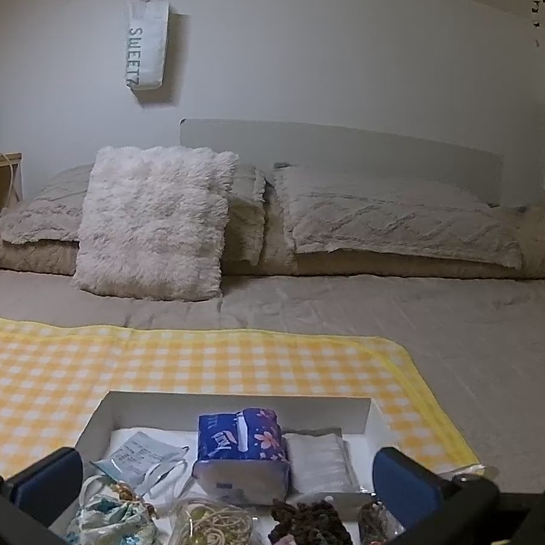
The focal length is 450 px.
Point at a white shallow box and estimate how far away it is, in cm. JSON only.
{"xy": [169, 417], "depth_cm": 52.9}
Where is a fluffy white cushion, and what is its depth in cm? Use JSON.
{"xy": [155, 207], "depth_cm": 96.4}
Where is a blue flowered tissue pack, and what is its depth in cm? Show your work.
Position in the image: (243, 461)
Endpoints: (197, 456), (287, 456)
Apparent span = 287 − 197 = 90 px
Physical span ≈ 8.1 cm
Distance = focal length × physical span / apparent span = 450 × 8.1 / 90 = 40.5 cm
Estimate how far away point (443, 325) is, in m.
0.856
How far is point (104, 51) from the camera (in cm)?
121.5
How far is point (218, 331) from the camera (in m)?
0.814
